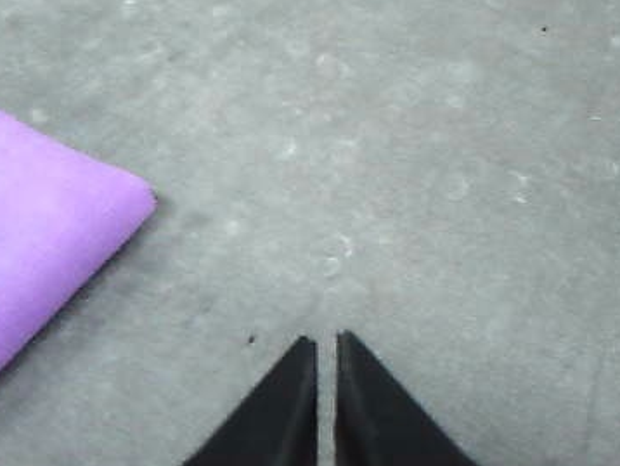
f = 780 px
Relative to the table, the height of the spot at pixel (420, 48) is 0 mm.
